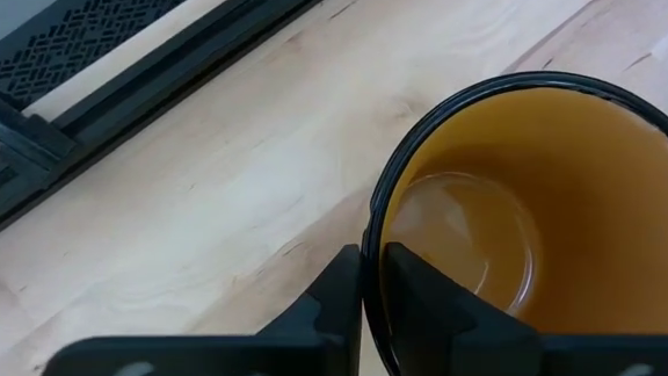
Input: What's the depth to the surface at (313,26)?
Output: 22.0 centimetres
Input: Is the surface at (140,196) less than 30 centimetres out from the lens? Return a boolean.
Output: true
Input: How far back from the lens is the surface at (100,311)?
Output: 19.1 centimetres
Input: What's the depth to the surface at (350,297)?
Output: 7.2 centimetres
Input: Of the surface at (416,144) and the surface at (222,7), which is a longer way from the camera?
Output: the surface at (222,7)
Input: Quick one: depth of the surface at (72,106)?
Output: 18.8 centimetres
Input: So how far is the surface at (350,297) from the surface at (140,196)?
Output: 16.8 centimetres
